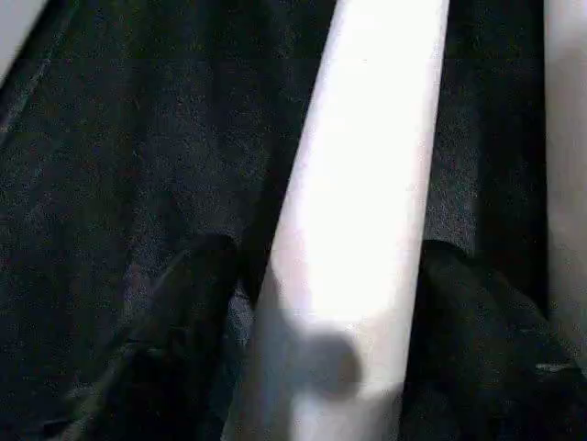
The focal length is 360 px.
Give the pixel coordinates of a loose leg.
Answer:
(358,211)

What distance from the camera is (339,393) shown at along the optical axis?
0.07 metres
